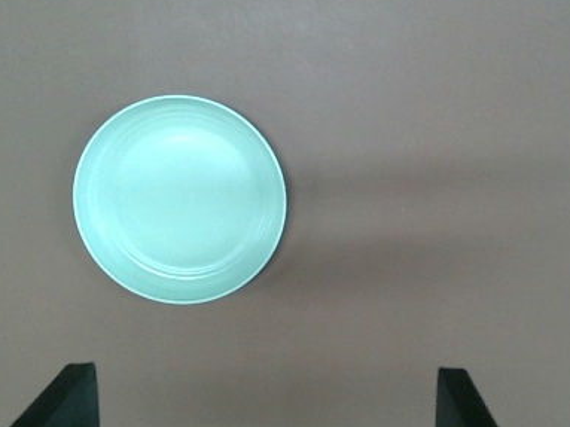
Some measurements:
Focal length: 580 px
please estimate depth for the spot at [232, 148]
about 0.547 metres

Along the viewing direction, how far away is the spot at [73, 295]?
about 0.593 metres

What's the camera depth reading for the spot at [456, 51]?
about 0.524 metres

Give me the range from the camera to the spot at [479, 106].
about 0.534 metres

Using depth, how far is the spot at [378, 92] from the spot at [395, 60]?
about 0.034 metres

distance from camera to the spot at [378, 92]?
about 0.536 metres

